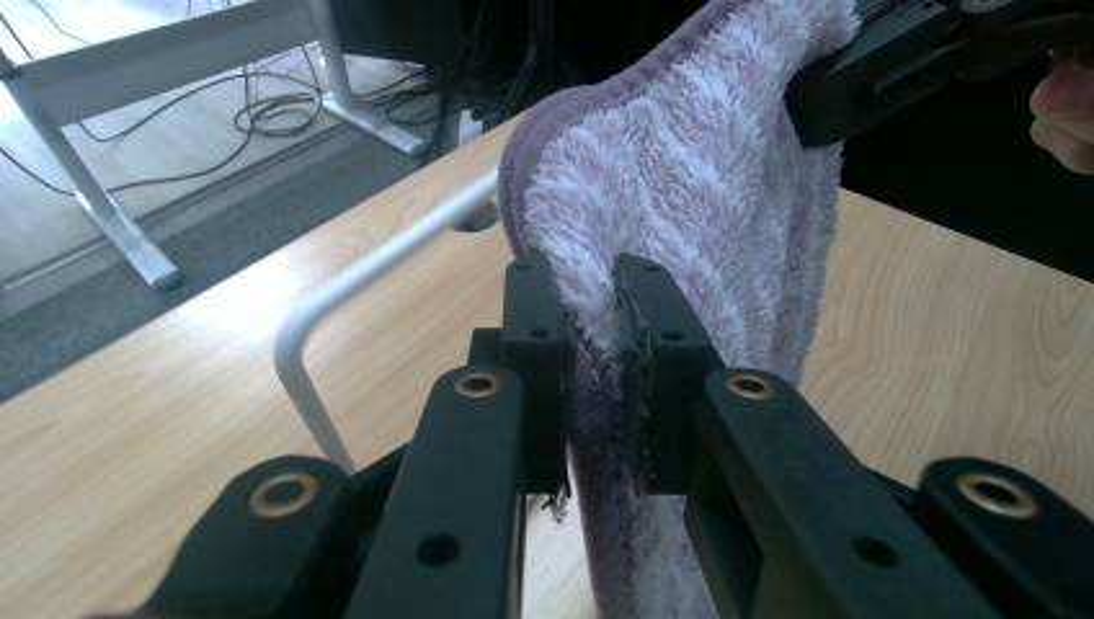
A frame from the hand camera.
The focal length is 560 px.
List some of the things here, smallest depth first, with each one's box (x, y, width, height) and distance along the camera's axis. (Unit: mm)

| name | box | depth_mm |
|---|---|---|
| white metal desk frame | [274, 168, 224, 304] | 376 |
| white metal desk frame | [5, 0, 418, 289] | 1250 |
| black cable | [503, 0, 41, 119] | 1525 |
| black cable | [470, 0, 31, 70] | 1708 |
| black cable | [108, 70, 215, 123] | 1867 |

